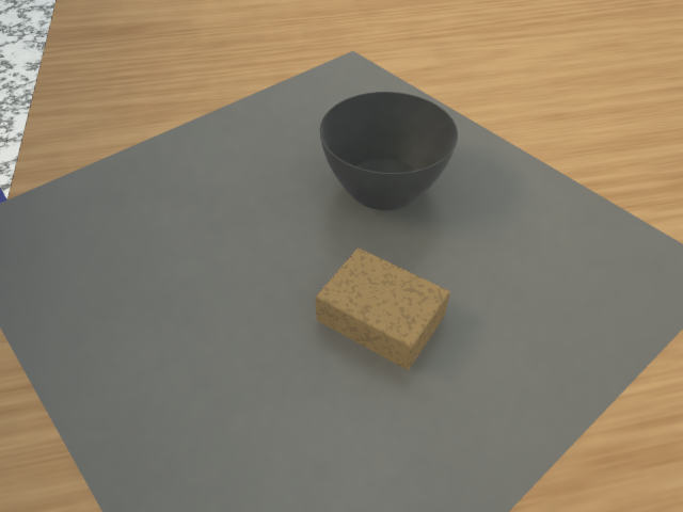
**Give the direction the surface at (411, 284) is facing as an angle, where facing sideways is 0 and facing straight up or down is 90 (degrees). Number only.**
90

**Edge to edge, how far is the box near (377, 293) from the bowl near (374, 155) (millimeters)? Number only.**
44

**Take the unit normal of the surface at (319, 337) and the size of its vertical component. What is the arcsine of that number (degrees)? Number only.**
90

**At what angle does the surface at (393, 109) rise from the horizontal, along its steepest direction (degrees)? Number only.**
75

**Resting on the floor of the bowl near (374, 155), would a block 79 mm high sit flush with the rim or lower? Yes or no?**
no

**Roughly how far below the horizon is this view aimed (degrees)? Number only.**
48

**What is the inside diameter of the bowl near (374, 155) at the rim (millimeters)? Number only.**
89

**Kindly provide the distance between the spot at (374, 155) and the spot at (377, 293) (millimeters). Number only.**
149

